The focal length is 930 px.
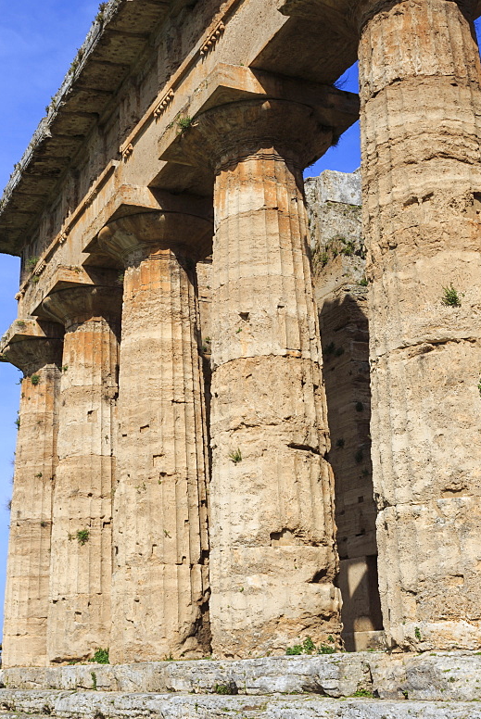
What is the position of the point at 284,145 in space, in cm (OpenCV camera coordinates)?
(63, -309, 1343)

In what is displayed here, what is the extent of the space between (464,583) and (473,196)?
151 inches

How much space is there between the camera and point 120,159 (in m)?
17.4

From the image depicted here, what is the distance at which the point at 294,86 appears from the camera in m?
13.2

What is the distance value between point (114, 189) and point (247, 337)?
19.7ft

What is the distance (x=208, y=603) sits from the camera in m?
14.3

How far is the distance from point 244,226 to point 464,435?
5.40m

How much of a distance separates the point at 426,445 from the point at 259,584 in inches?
136

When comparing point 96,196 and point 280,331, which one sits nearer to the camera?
point 280,331

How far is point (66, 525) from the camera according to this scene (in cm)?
1798

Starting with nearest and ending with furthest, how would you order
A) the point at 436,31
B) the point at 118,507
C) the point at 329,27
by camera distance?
the point at 436,31
the point at 329,27
the point at 118,507

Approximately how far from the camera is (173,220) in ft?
53.0

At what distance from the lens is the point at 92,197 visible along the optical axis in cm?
1871

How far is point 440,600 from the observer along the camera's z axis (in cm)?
831

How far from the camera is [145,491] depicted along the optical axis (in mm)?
14865

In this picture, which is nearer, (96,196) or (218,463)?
(218,463)

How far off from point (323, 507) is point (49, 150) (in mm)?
11734

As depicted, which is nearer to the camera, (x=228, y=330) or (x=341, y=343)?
(x=228, y=330)

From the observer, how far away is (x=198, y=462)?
596 inches

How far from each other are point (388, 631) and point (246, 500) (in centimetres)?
329

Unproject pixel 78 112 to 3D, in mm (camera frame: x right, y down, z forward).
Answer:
(-3300, -5025, 18843)

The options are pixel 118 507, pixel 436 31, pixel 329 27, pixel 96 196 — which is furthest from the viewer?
pixel 96 196

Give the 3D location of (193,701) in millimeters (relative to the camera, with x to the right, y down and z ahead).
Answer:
(-566, 4088, 11209)
